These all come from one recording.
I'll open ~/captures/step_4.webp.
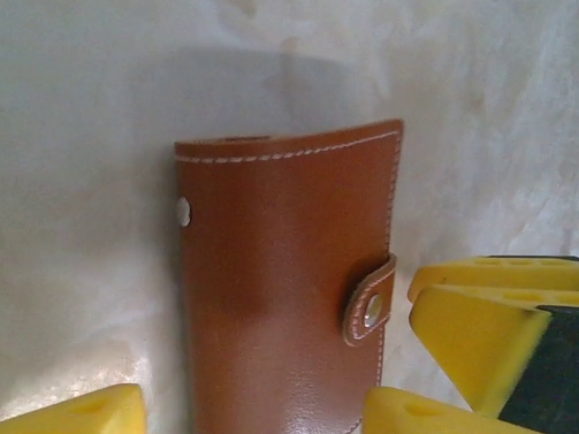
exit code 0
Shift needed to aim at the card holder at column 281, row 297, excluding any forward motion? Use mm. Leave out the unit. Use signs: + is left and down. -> (-7, -11)
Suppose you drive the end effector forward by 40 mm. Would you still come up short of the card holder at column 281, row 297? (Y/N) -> N
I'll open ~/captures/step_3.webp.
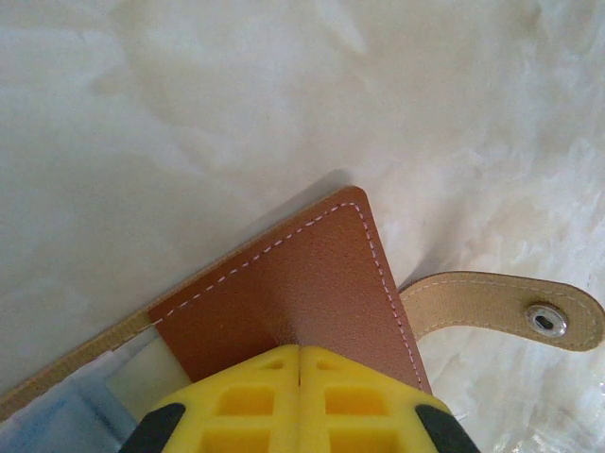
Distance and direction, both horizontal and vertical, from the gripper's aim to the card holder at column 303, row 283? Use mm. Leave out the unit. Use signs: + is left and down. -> (-1, -20)
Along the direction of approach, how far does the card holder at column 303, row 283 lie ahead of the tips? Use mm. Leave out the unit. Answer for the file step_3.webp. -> 7
